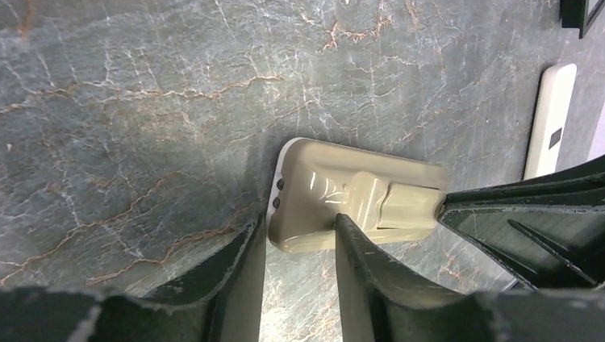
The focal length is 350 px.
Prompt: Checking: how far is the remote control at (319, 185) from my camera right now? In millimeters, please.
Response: 144 millimeters.

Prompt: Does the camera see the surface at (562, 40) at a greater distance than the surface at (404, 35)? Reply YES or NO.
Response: YES.

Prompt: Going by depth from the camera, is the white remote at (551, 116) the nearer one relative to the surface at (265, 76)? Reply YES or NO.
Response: NO.

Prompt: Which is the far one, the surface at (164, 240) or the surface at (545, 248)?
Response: The surface at (545, 248).

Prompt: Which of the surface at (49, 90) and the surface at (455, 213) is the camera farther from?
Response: The surface at (455, 213).

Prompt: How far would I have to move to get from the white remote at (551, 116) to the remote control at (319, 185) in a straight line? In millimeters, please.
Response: 318 millimeters.

